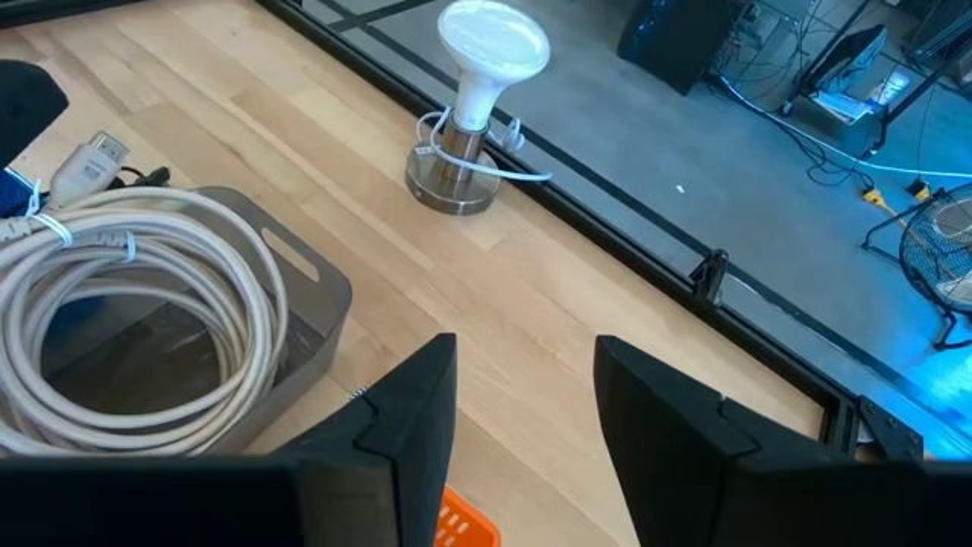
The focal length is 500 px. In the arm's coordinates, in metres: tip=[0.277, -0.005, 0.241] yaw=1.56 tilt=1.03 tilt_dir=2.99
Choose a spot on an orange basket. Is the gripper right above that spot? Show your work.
Orange basket: at (460, 515)
Where the gripper would land: (404, 545)
Error right in the picture ~ 0.024 m
Error up in the picture ~ 0.007 m
Picture right, in the arm's axes = (cos(yaw), sin(yaw)) = (cos(1.56), sin(1.56)) = (0.011, 1.000)
Picture up, in the arm's axes = (-sin(yaw), cos(yaw)) = (-1.000, 0.011)
Move = error right * picture right + error up * picture up = 0.024 * (0.011, 1.000) + 0.007 * (-1.000, 0.011) = (-0.007, 0.024) m
New position = tip + move = (0.277, -0.005) + (-0.007, 0.024) = (0.270, 0.019) m
Length of the move = sqrt((-0.007)**2 + 0.024**2) = 0.025 m
Lined up (within 0.02 m)? 0.025 >= 0.02, so no
